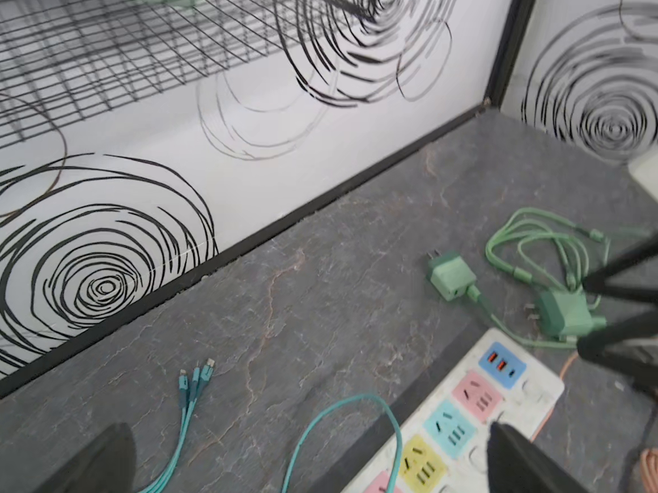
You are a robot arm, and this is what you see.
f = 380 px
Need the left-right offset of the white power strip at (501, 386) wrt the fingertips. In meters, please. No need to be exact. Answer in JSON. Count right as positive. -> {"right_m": 0.18}
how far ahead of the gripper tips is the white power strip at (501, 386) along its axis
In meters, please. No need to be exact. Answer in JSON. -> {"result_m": 0.19}
